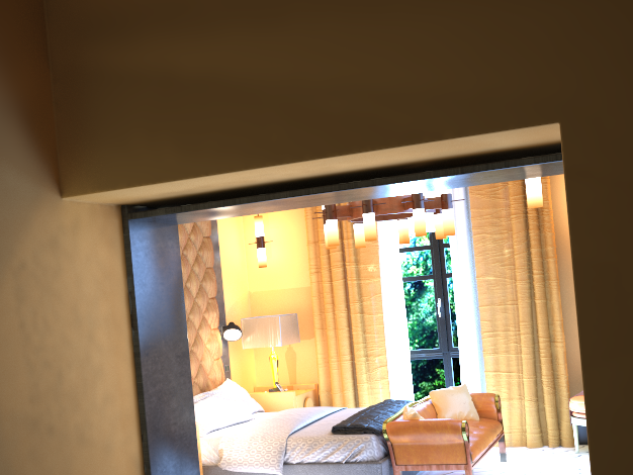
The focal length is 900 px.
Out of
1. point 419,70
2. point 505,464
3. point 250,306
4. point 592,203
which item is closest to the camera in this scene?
point 592,203

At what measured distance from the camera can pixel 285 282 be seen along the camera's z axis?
9.36m

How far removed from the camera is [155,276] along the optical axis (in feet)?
17.5

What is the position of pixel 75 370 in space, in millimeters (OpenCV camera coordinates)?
(-1242, 683, 4546)

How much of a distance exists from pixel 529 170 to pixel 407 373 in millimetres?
4555

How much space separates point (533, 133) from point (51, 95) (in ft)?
7.95

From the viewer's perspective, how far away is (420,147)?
160 inches

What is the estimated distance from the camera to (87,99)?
4.58 m

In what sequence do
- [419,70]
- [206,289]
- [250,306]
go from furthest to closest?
[250,306], [206,289], [419,70]

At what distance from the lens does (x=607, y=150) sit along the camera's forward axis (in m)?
3.70

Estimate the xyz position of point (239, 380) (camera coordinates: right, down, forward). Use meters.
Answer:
(-0.79, 1.46, 9.04)

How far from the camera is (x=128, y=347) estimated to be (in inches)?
198

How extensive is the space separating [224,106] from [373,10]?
2.70 ft

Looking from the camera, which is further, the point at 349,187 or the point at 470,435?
the point at 470,435

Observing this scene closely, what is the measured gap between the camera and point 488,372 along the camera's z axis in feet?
27.8

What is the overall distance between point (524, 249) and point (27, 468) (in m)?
5.40

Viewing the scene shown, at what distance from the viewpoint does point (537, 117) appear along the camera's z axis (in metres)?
3.80

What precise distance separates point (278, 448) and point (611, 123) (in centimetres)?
389

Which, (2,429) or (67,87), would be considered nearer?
(2,429)

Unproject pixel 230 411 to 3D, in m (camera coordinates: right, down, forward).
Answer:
(-0.74, 1.49, 7.58)

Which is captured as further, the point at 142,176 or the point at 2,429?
the point at 142,176

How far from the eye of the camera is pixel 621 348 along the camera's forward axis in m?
3.65

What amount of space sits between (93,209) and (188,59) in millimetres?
1050
